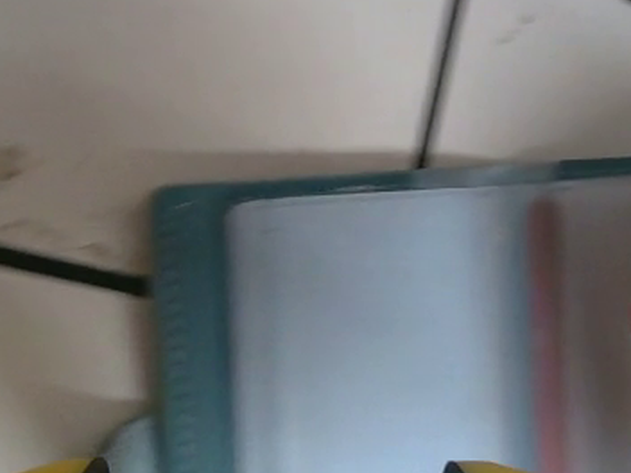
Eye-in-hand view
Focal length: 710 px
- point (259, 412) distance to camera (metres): 0.14
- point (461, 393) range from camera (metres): 0.17
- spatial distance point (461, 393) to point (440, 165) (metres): 0.05
